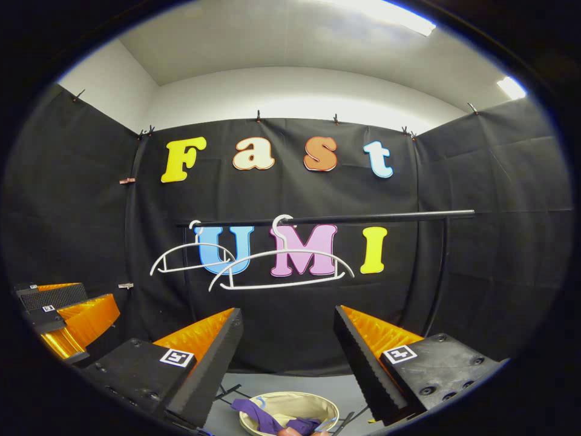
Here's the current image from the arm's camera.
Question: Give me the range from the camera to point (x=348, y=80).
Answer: It's about 1348 mm away.

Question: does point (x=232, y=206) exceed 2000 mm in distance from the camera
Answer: no

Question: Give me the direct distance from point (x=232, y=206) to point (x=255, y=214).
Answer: I get 127 mm.

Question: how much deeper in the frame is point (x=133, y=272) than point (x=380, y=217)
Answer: Point (x=133, y=272) is 487 mm farther back.

